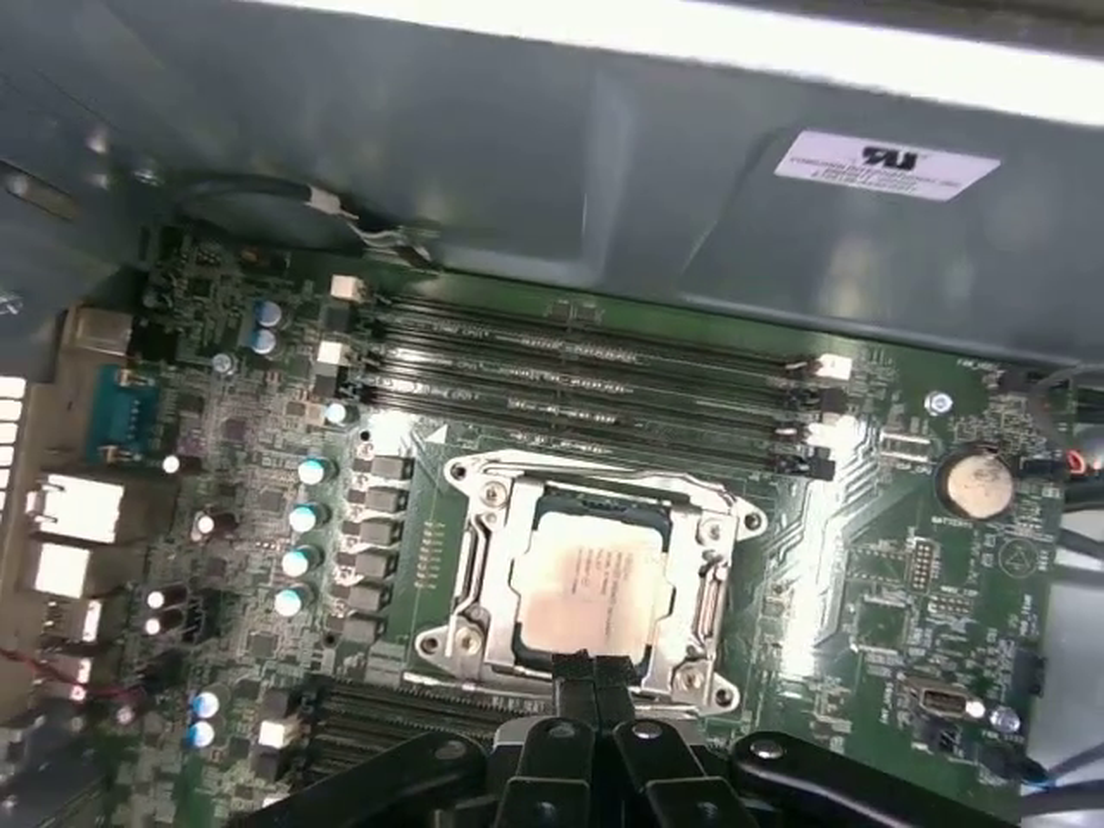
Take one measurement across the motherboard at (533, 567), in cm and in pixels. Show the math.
Actual size ≈ 30.6 cm
Edge pixels: (35, 514), (1042, 623)
Size in pixels = √((1042 - 35)² + (623 - 514)²) = 1013 px
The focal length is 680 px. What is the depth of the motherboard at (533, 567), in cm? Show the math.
Depth = focal length · actual size / size in pixels = 680 · 30.6 / 1013 = 20.5 cm
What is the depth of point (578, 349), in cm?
21.9
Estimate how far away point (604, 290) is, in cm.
21.9
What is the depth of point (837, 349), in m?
0.218
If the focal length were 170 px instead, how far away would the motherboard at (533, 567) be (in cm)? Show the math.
Depth = focal length · actual size / size in pixels = 170 · 30.6 / 1013 = 5.1 cm
